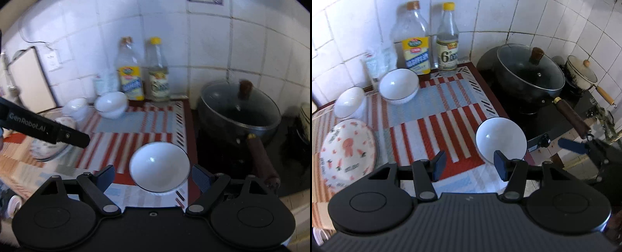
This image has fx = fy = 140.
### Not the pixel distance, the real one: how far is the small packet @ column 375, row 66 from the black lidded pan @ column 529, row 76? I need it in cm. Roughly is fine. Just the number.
46

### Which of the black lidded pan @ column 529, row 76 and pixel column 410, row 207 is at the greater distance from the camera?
black lidded pan @ column 529, row 76

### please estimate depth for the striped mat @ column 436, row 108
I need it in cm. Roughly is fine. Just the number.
40

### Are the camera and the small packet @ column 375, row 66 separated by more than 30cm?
Yes

